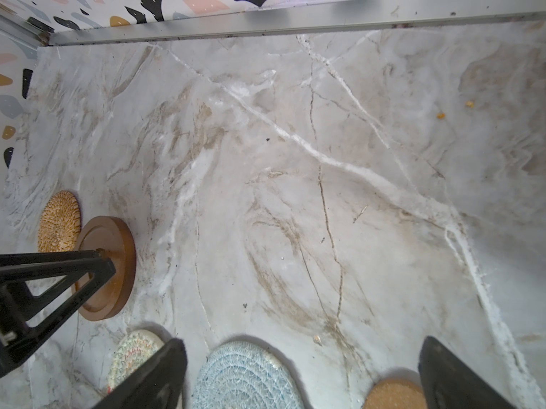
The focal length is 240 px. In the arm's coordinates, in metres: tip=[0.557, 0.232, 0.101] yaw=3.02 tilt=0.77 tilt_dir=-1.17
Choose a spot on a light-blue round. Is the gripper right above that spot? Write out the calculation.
Light-blue round: at (246, 387)
Where the gripper would land: (350, 312)
Gap right in the image ≈ -0.080 m
Gap up in the image ≈ -0.056 m
Image right, in the arm's axes = (cos(yaw), sin(yaw)) = (cos(3.02), sin(3.02)) = (-0.993, 0.121)
Image up, in the arm's axes = (-sin(yaw), cos(yaw)) = (-0.121, -0.993)
Move = gap right * image right + gap up * image up = -0.080 * (-0.993, 0.121) + (-0.056) * (-0.121, -0.993) = (0.086, 0.046) m
Target = tip + move = (0.557, 0.232) + (0.086, 0.046) = (0.643, 0.278) m
Distance to move = sqrt(0.086^2 + 0.046^2) = 0.098 m
Lined up (within 0.02 m)? 0.098 >= 0.02, so no
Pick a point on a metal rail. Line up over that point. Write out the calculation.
Metal rail: at (336, 25)
Where the gripper would land: (350, 312)
Gap right in the image ≈ -0.001 m
Gap up in the image ≈ 0.208 m
Image right, in the arm's axes = (cos(yaw), sin(yaw)) = (cos(3.02), sin(3.02)) = (-0.993, 0.121)
Image up, in the arm's axes = (-sin(yaw), cos(yaw)) = (-0.121, -0.993)
Move = gap right * image right + gap up * image up = -0.001 * (-0.993, 0.121) + 0.208 * (-0.121, -0.993) = (-0.024, -0.207) m
Target = tip + move = (0.557, 0.232) + (-0.024, -0.207) = (0.533, 0.025) m
Distance to move = sqrt((-0.024)^2 + (-0.207)^2) = 0.208 m
Already lined up (within 0.02 m)? 0.208 >= 0.02, so no
